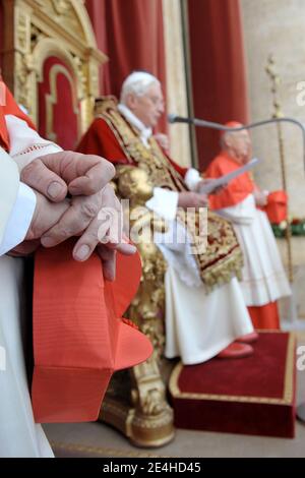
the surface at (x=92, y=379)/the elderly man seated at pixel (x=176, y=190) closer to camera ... The surface at (x=92, y=379).
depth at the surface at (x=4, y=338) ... 1.3 m.
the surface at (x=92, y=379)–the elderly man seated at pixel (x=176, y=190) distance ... 1.4 m.
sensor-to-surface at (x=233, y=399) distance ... 2.1 m.
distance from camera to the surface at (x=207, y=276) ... 2.4 m.
